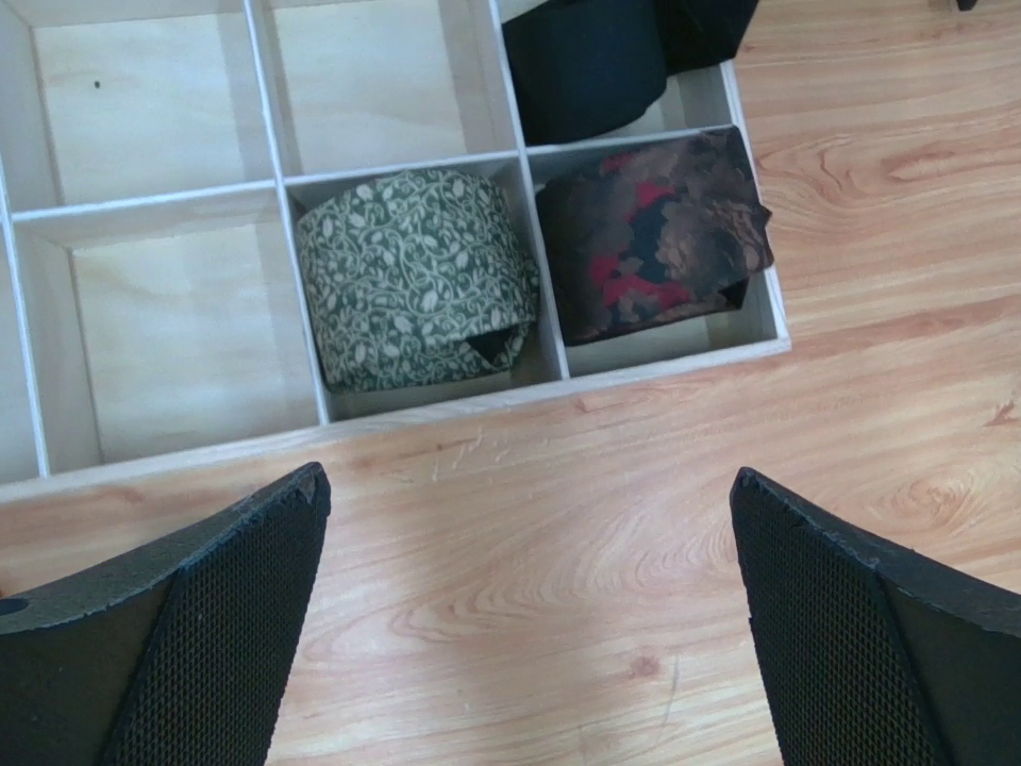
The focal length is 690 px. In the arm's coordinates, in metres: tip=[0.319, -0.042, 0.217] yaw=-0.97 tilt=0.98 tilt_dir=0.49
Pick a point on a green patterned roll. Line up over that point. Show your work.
Green patterned roll: at (416, 262)
Spot straight below the gripper: (465, 465)
Gap right in the picture ≈ -0.026 m
Gap up in the picture ≈ 0.079 m
Picture right, in the arm's axes = (cos(yaw), sin(yaw)) = (cos(-0.97), sin(-0.97)) = (0.565, -0.825)
Picture up, in the arm's axes = (-sin(yaw), cos(yaw)) = (0.825, 0.565)
Move = gap right · picture right + gap up · picture up = -0.026 · (0.565, -0.825) + 0.079 · (0.825, 0.565) = (0.050, 0.066) m
Target = tip + move = (0.319, -0.042) + (0.050, 0.066) = (0.369, 0.024) m
Length of the move = √(0.050² + 0.066²) = 0.083 m
Already lined up (within 0.02 m)? 0.083 ≥ 0.02, so no
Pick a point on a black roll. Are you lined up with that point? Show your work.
Black roll: at (586, 46)
Spot straight below the gripper: (465, 465)
Gap right in the picture ≈ 0.044 m
Gap up in the picture ≈ 0.181 m
Picture right, in the arm's axes = (cos(yaw), sin(yaw)) = (cos(-0.97), sin(-0.97)) = (0.565, -0.825)
Picture up, in the arm's axes = (-sin(yaw), cos(yaw)) = (0.825, 0.565)
Move = gap right · picture right + gap up · picture up = 0.044 · (0.565, -0.825) + 0.181 · (0.825, 0.565) = (0.174, 0.066) m
Target = tip + move = (0.319, -0.042) + (0.174, 0.066) = (0.493, 0.024) m
Length of the move = √(0.174² + 0.066²) = 0.186 m
Lined up (within 0.02 m)? 0.186 ≥ 0.02, so no
